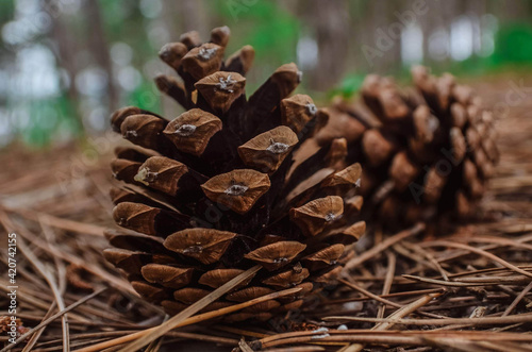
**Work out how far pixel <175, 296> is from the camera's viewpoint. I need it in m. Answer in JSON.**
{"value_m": 0.156}

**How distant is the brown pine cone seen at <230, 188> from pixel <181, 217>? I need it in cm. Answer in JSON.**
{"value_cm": 1.8}

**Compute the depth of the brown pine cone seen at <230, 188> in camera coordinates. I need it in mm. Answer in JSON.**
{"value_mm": 151}

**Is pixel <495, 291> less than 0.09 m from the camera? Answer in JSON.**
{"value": false}

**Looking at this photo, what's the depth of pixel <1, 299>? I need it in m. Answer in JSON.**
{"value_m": 0.171}

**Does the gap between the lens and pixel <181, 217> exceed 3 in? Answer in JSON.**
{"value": true}

